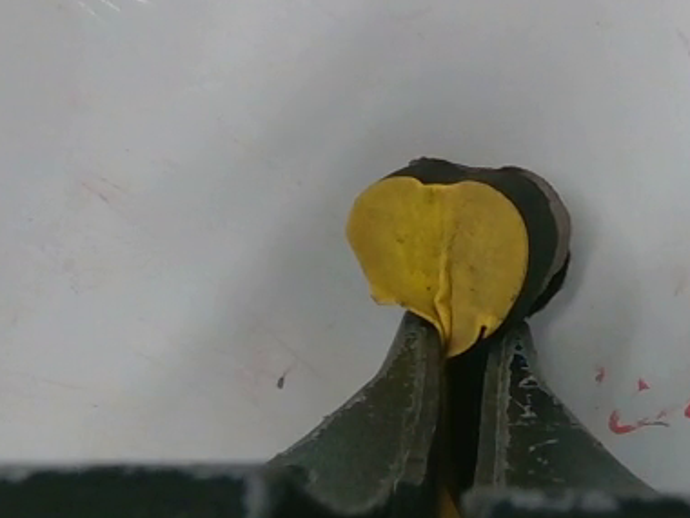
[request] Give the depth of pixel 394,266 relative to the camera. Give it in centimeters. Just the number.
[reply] 13.5
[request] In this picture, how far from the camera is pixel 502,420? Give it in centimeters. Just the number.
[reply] 9.0
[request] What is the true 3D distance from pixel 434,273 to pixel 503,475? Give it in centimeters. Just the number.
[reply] 5.9
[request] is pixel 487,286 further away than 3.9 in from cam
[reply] yes
